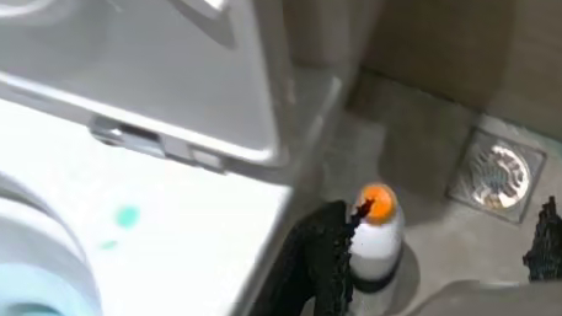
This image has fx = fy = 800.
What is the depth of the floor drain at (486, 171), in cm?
99.2
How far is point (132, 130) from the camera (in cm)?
53.2
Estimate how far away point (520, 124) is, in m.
1.001
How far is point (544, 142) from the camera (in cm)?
100.9
